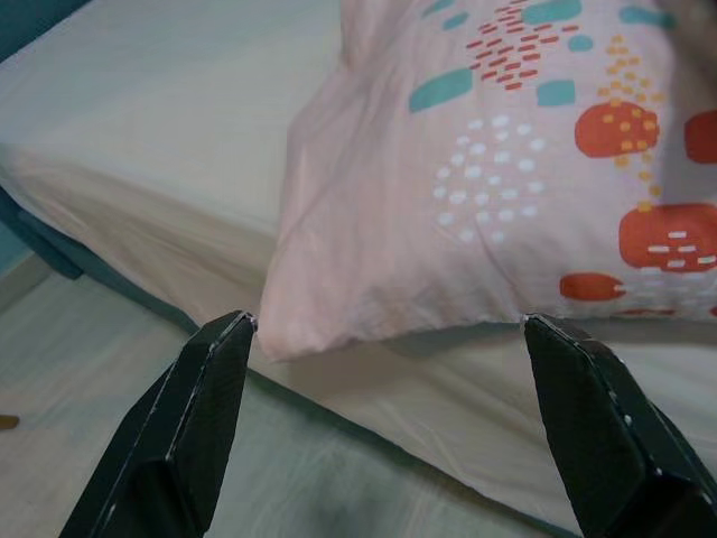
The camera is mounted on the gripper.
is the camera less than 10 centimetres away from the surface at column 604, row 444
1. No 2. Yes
2.
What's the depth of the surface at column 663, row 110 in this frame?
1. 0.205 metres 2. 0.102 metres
1.
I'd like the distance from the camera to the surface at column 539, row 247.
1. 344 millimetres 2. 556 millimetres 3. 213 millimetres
3.
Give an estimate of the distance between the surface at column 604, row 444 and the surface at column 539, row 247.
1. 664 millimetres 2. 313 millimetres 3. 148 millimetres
3.
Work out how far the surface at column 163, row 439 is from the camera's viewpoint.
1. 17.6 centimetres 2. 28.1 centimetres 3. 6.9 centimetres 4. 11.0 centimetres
3.
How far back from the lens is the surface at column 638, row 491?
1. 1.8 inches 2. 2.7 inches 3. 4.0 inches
2.
